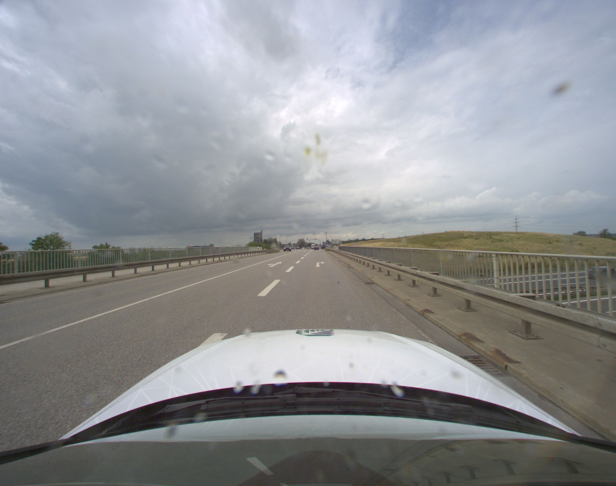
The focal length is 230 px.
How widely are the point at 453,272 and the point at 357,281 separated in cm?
354

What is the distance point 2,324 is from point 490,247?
84.6 metres

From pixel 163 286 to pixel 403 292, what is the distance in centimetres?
879

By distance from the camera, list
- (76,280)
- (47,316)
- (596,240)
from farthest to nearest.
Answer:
1. (596,240)
2. (76,280)
3. (47,316)

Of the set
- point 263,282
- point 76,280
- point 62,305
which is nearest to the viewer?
point 62,305

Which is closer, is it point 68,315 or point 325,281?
point 68,315

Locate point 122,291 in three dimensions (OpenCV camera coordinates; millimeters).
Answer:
(-6446, 1665, 8176)

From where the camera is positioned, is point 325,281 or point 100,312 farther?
point 325,281

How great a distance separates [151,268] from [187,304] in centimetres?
971

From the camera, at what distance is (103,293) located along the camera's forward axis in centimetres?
793

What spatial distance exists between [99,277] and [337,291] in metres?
12.5

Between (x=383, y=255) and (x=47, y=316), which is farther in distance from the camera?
(x=383, y=255)

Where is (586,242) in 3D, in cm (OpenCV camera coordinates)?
(8718, -19, 7114)

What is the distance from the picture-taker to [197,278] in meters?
11.5

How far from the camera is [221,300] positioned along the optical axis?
6580 millimetres

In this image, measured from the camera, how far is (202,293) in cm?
750

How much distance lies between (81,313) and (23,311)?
175cm

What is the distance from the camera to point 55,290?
27.8 feet

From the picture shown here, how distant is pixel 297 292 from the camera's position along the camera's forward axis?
7.37 metres

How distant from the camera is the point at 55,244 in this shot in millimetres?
35007

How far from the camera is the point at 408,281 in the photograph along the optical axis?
826 centimetres

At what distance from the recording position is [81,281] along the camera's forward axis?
10619 mm

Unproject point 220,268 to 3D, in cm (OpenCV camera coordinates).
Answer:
(-599, 175, 1605)
